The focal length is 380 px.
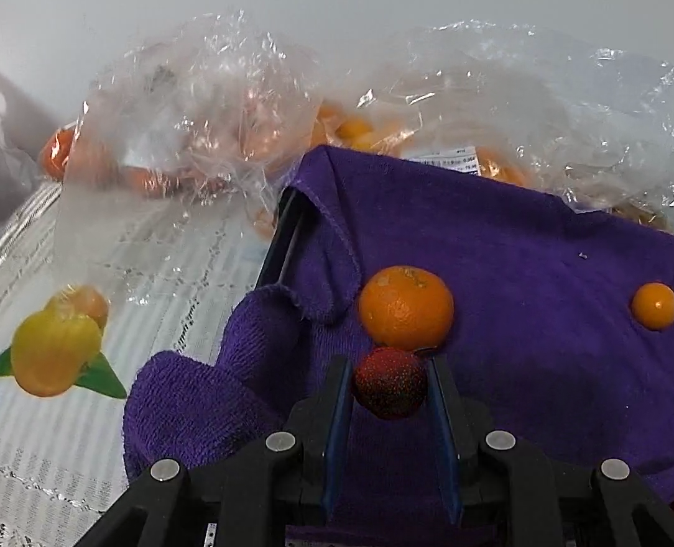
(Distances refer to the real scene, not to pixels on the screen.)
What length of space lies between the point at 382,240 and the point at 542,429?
0.137 meters

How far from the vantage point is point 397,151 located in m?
0.246

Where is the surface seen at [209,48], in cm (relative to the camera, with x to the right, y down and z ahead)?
(-9.0, -14.8, 21.4)

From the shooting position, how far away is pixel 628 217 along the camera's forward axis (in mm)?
252

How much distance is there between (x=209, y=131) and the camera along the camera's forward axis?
215 millimetres

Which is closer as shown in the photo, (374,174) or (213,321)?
(213,321)

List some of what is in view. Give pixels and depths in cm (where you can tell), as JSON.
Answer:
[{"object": "red berry", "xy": [390, 382], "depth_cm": 11.0}, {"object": "purple towel", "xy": [518, 287], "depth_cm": 20.8}, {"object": "large orange", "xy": [405, 307], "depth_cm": 15.1}, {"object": "desk", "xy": [9, 436]}]

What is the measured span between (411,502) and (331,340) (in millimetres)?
86

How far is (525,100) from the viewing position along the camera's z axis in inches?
10.34

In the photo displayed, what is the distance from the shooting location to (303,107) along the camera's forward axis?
0.762 ft

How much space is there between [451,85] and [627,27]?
220 millimetres

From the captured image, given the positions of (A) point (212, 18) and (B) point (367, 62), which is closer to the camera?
(A) point (212, 18)

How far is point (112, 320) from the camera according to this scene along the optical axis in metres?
0.162

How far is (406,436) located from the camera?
0.135 m

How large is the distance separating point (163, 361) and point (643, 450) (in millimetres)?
210

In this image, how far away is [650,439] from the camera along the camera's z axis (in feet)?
0.429

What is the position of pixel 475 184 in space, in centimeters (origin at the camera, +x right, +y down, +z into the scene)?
(9.0, -6.0, 23.6)
